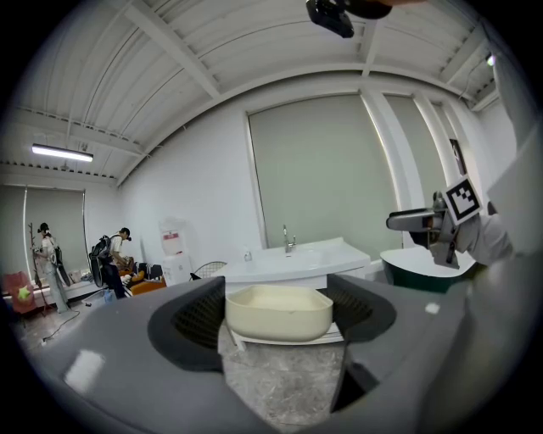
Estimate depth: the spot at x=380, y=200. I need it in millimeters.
1107 mm
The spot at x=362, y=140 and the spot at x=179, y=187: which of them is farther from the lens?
the spot at x=179, y=187
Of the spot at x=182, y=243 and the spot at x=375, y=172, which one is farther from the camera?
the spot at x=182, y=243
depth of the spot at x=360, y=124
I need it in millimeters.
1127 mm
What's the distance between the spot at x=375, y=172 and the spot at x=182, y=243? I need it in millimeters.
2463 mm
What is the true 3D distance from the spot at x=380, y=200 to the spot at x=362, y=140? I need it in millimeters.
696 mm
